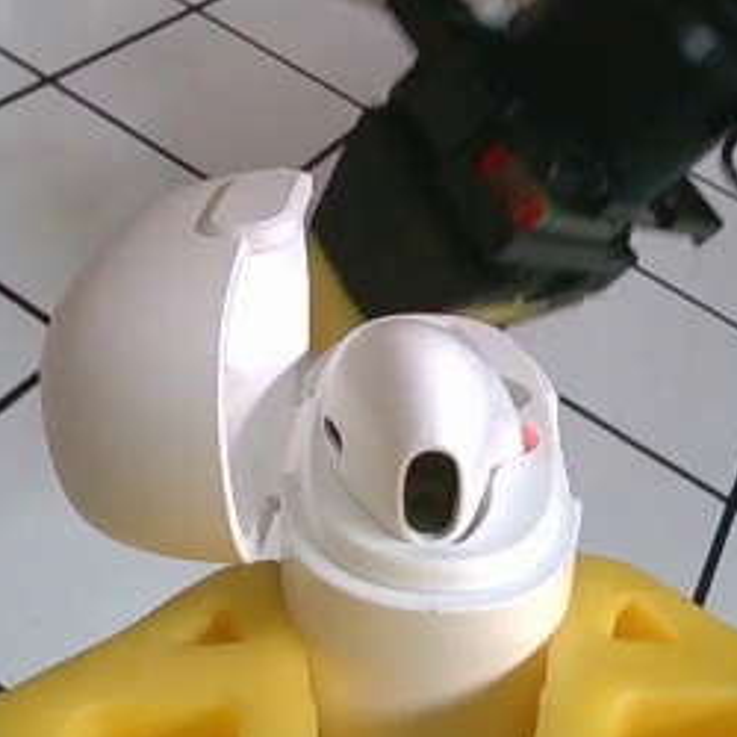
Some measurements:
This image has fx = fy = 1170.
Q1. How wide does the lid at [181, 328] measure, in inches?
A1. 0.7in

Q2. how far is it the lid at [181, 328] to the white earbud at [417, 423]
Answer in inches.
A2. 0.7in

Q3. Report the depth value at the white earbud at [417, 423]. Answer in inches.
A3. 2.9in

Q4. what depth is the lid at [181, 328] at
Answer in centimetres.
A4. 7.8cm

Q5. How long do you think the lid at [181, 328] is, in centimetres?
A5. 2.8cm

